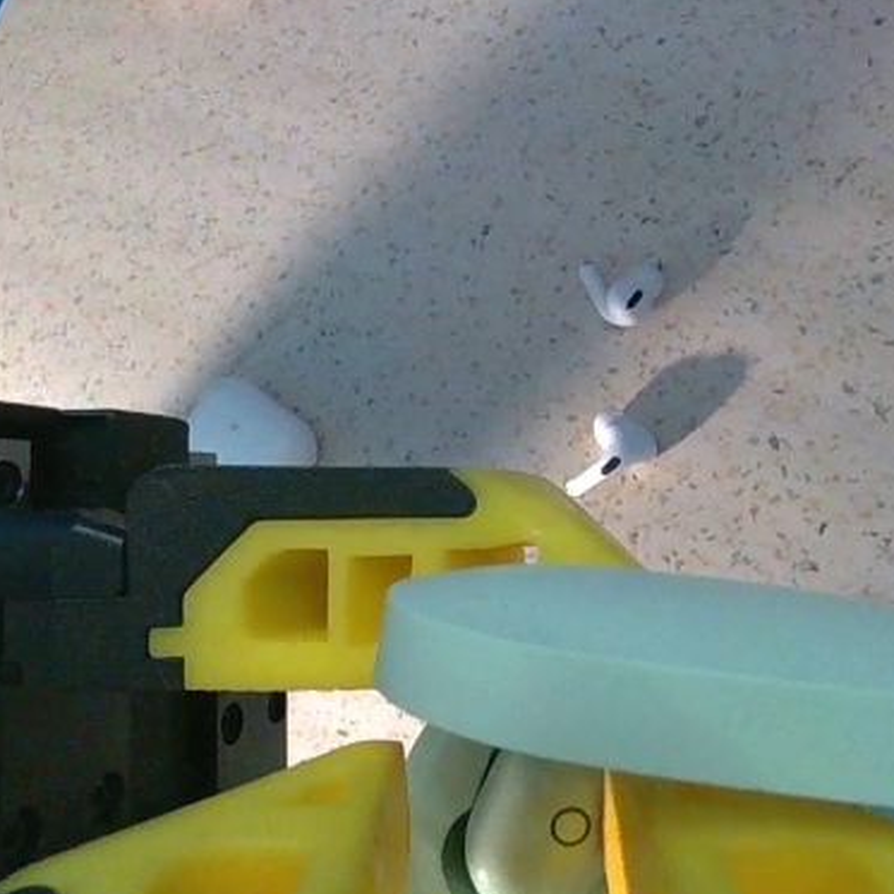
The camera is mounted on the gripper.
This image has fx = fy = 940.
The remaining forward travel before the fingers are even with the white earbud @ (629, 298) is 224mm.
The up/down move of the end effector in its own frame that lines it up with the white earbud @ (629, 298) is 20mm down.
